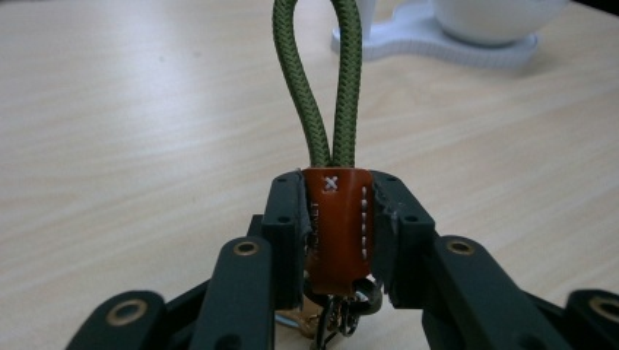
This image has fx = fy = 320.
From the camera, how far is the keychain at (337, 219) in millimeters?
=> 91
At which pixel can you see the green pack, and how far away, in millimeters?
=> not in the image
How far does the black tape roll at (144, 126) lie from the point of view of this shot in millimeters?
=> no black tape roll in this image
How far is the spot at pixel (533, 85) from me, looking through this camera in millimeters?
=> 318
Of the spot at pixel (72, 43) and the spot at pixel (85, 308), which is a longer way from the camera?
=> spot at pixel (72, 43)
